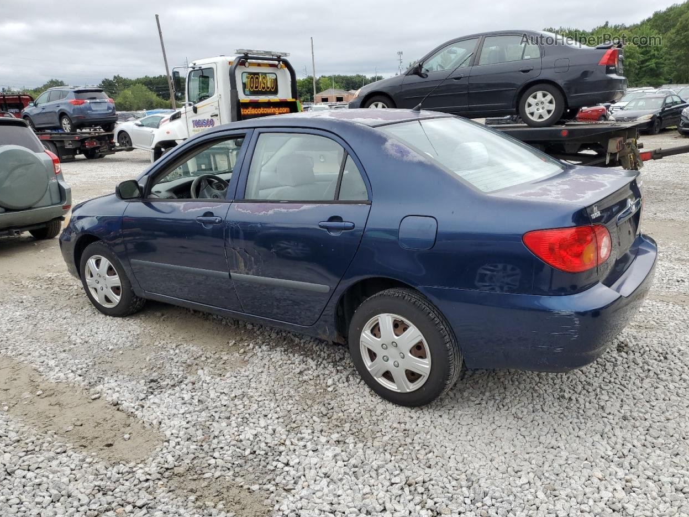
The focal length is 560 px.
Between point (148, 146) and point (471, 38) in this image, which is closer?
point (471, 38)

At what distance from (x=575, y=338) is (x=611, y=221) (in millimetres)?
627

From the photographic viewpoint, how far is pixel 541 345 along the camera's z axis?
2554mm

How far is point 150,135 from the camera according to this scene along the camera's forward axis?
57.7ft

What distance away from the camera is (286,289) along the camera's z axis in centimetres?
334

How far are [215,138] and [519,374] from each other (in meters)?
2.52

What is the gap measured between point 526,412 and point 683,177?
32.3 ft

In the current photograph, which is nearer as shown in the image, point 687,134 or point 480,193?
point 480,193

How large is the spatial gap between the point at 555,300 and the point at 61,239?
4.11 metres

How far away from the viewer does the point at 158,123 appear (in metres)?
18.1

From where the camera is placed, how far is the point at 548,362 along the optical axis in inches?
102

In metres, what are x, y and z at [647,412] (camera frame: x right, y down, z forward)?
(1.58, 0.80, 2.89)

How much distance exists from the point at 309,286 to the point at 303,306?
16 cm

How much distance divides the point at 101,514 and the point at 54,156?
6.35 meters

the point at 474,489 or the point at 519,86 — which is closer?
the point at 474,489

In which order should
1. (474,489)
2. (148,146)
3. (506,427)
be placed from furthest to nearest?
(148,146) > (506,427) > (474,489)

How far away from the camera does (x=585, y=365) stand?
259 centimetres

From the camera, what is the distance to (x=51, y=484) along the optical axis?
2.56m

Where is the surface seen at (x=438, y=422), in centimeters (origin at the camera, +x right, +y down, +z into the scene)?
(49, 86, 292)

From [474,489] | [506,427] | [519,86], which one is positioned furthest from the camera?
[519,86]

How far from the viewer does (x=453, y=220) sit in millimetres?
2674

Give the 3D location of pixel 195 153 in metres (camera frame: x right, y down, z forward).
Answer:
(-1.07, -0.75, 4.02)

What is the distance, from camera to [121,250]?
14.0 ft
